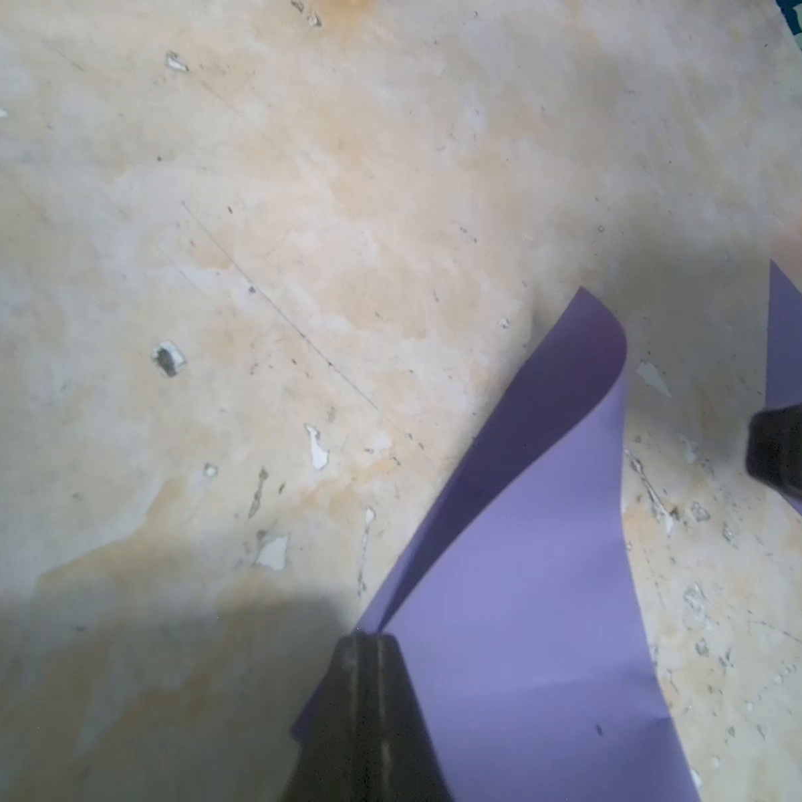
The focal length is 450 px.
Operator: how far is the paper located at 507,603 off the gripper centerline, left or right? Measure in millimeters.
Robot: 30 millimeters right.
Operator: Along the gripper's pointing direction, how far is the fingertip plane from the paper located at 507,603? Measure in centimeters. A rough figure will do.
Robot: 1 centimeter.
